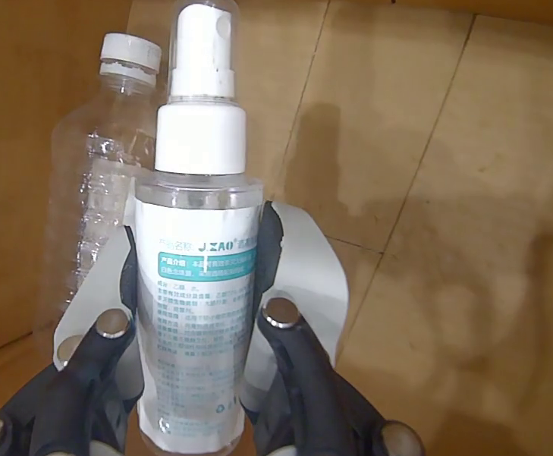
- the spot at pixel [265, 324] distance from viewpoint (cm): 8
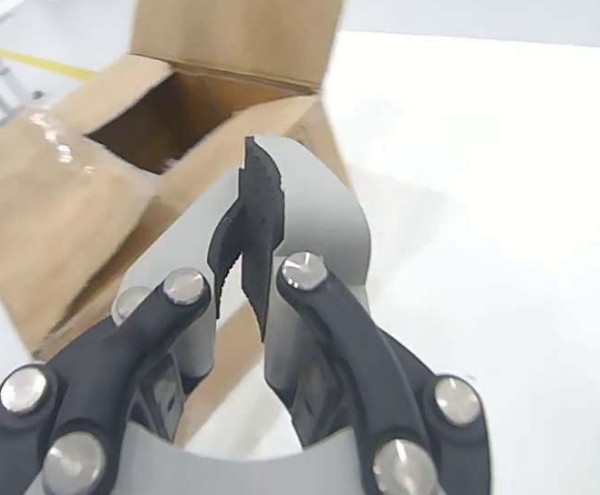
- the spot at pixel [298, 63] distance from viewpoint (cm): 30
